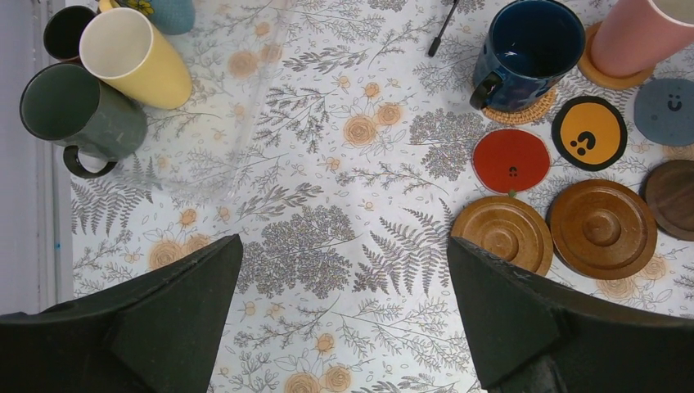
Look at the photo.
If we cropped this photo down to only its left half, would the navy cup at (531, 52) still be in it?
[a] no
[b] yes
a
If this photo were turned upside down, would the yellow cup at (128, 56) show up to the left or right of the navy cup at (531, 52)?
[a] left
[b] right
b
